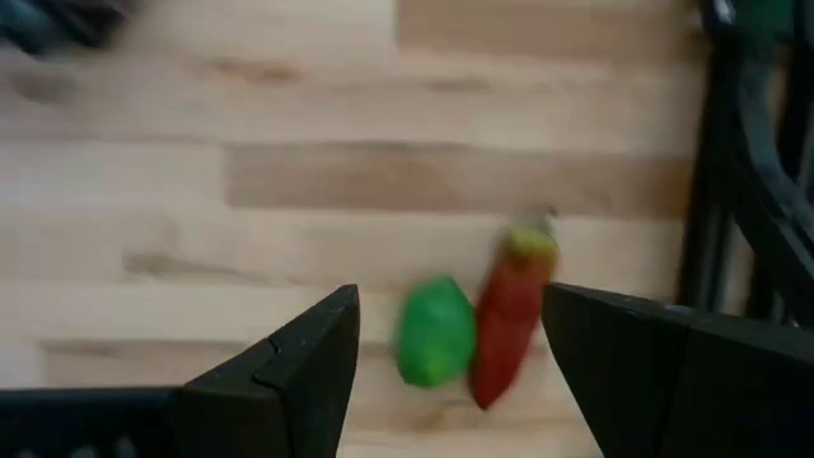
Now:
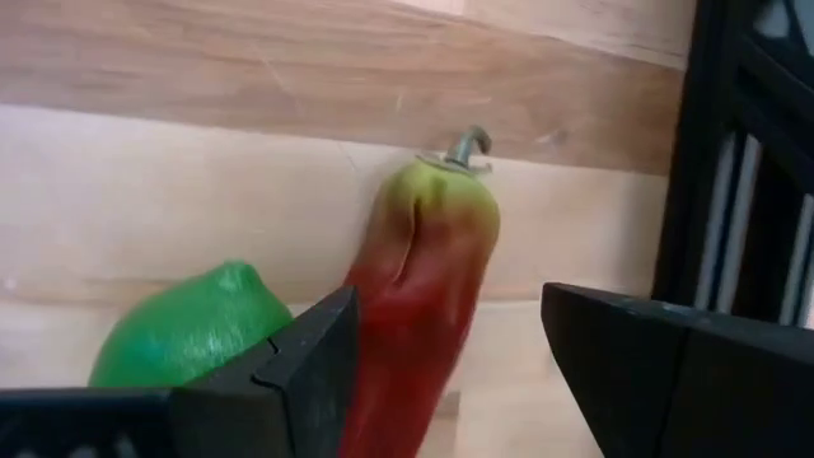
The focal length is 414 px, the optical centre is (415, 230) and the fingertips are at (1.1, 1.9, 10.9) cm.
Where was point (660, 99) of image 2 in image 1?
[676, 178]
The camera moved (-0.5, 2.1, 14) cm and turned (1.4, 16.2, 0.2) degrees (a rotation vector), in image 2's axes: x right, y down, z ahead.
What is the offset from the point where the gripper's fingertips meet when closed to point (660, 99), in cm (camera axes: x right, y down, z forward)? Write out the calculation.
Same point in image 1: (676, 178)
Lens distortion: small
With the camera's turn undone = (676, 178) rotated by (-1.4, -16.2, -0.2) degrees = (533, 193)
Shift in x = 533 - 660 = -127 px
Pixels from centre = 533 - 415 = 118 px
Depth = (focal length * move right - pixels from centre * move ahead) / shift = (414 * (-0.5) - 118 * 14) / (-127) = (-207 - 1652) / (-127) = -1859 / (-127) = 14.6 cm
Right of the camera ≈ 8.8 cm
Down from the camera ≈ -4.7 cm
From the fingertips = (right, down, depth) - fingertips = (8.8, -4.7, 14.6) - (1.1, 1.9, 10.9) = (7.7, -6.6, 3.7) cm
Would the fingertips close on that exact spot? no
